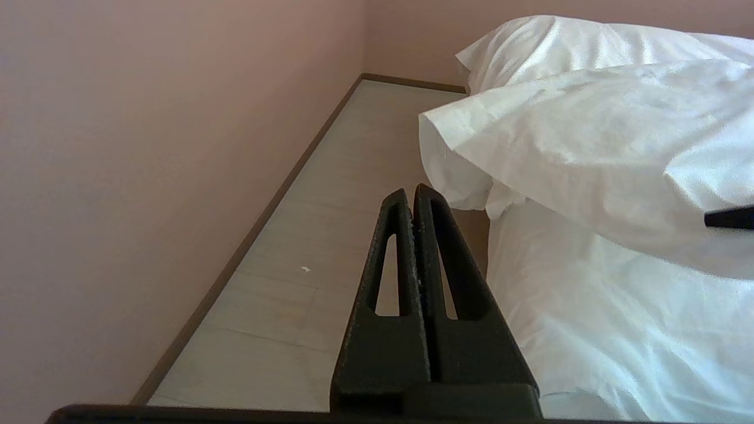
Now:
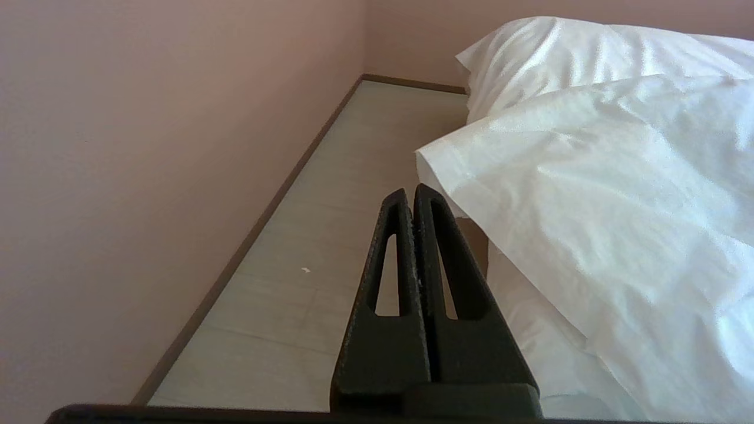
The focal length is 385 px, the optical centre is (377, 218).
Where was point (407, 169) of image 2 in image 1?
[407, 167]
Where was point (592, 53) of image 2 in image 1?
[591, 52]
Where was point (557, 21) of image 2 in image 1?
[556, 20]
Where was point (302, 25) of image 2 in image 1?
[302, 24]
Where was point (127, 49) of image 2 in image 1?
[127, 47]
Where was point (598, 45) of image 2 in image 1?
[597, 43]
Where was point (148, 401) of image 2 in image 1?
[148, 401]
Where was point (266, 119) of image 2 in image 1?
[266, 118]
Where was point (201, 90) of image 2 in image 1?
[201, 89]
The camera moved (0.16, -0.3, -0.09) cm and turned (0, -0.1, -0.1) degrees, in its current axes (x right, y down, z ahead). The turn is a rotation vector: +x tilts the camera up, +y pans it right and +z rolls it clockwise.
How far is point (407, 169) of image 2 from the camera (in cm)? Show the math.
In image 1: (407, 167)
Lens distortion: small
With the camera's turn undone = (407, 167) rotated by (0, 0.1, 0.1) degrees = (408, 167)
Parallax in y = 167 − 169 = -2 px, too small to triangulate
Depth ≈ 167.4 cm
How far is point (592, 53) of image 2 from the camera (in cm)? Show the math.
In image 1: (591, 52)
Lens distortion: small
With the camera's turn undone = (591, 52) rotated by (0, 0.1, 0.1) degrees = (592, 52)
Parallax in y = 52 − 53 = -1 px, too small to triangulate
Depth ≈ 112.9 cm
